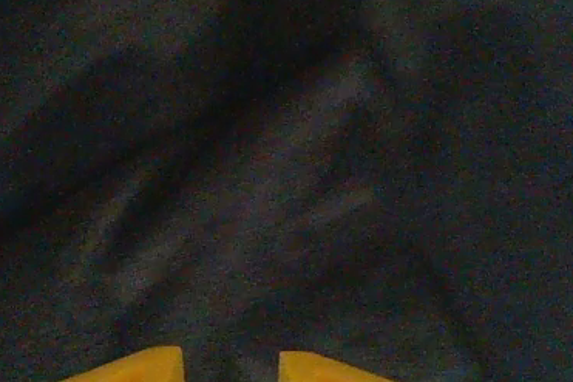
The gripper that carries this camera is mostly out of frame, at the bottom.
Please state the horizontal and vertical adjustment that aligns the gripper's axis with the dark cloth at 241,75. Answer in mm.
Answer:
2 millimeters to the right, 30 millimeters up
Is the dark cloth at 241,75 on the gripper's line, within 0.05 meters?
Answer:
yep
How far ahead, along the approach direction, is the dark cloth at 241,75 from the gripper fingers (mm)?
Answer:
56 millimeters
